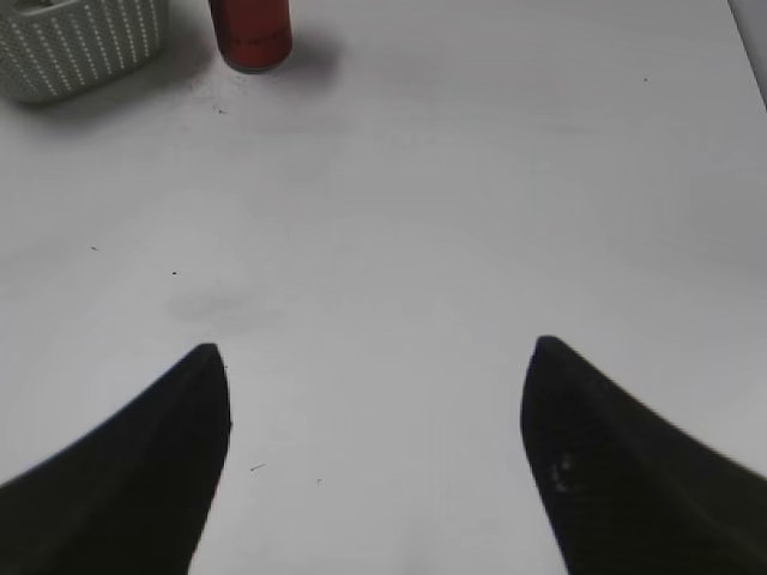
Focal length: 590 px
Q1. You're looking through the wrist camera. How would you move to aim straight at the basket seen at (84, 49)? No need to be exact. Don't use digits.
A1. left: nineteen centimetres / up: four centimetres

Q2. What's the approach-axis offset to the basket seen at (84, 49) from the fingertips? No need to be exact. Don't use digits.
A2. thirty-one centimetres

